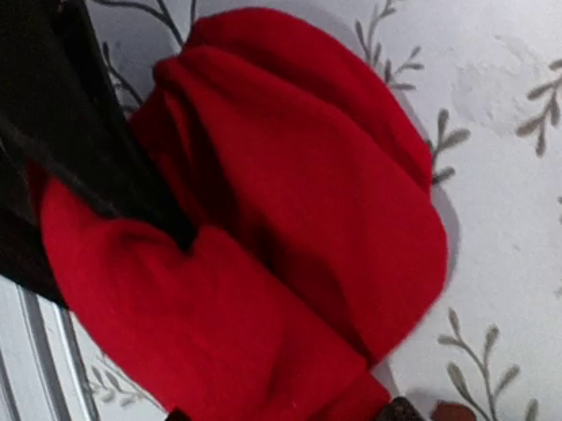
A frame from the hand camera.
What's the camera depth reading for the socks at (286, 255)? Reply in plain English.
The camera is separated from the socks at (286, 255) by 9.2 cm.
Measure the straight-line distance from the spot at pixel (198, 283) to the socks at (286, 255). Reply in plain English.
The estimated distance from the socks at (286, 255) to the spot at pixel (198, 283) is 2.1 cm.
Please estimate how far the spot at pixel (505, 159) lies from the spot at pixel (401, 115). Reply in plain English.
The straight-line distance between the spot at pixel (505, 159) and the spot at pixel (401, 115) is 2.5 cm.
